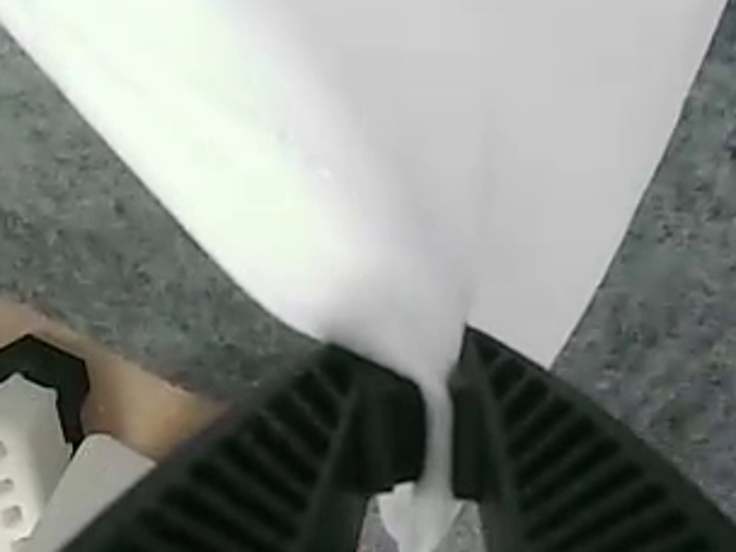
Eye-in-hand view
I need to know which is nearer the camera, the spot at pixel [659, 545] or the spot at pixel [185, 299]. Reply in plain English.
Weighing the spot at pixel [659, 545] against the spot at pixel [185, 299] for camera distance, the nearer is the spot at pixel [659, 545].

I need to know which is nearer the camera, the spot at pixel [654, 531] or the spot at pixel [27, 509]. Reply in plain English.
Weighing the spot at pixel [654, 531] against the spot at pixel [27, 509] for camera distance, the nearer is the spot at pixel [654, 531].

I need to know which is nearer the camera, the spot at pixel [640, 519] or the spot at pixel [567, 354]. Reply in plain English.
Weighing the spot at pixel [640, 519] against the spot at pixel [567, 354] for camera distance, the nearer is the spot at pixel [640, 519].

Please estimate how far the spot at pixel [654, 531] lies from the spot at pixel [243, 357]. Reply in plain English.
The actual distance between the spot at pixel [654, 531] and the spot at pixel [243, 357] is close to 148 mm.

